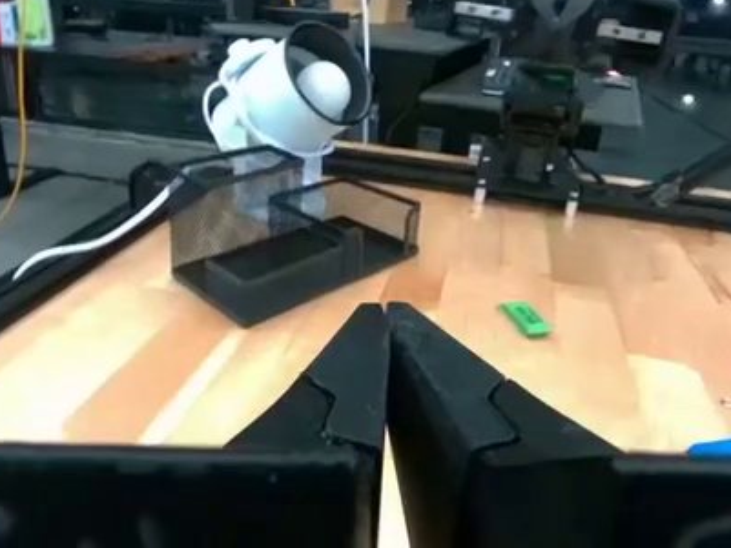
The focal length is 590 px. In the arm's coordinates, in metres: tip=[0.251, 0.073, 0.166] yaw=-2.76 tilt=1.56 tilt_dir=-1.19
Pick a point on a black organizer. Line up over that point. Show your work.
Black organizer: at (287, 239)
Going straight down, the gripper lands: below the image
Offset right in the image ≈ -0.041 m
Offset up in the image ≈ 0.389 m
Image right, in the arm's axes = (cos(yaw), sin(yaw)) = (cos(-2.76), sin(-2.76)) = (-0.928, -0.372)
Image up, in the arm's axes = (-sin(yaw), cos(yaw)) = (0.372, -0.928)
Move = offset right * image right + offset up * image up = -0.041 * (-0.928, -0.372) + 0.389 * (0.372, -0.928) = (0.183, -0.346) m
Goal = tip + move = (0.251, 0.073) + (0.183, -0.346) = (0.434, -0.273) m
Length of the move = sqrt(0.183^2 + (-0.346)^2) = 0.391 m
Lined up to begin with (within 0.02 m)? 0.391 >= 0.02, so no
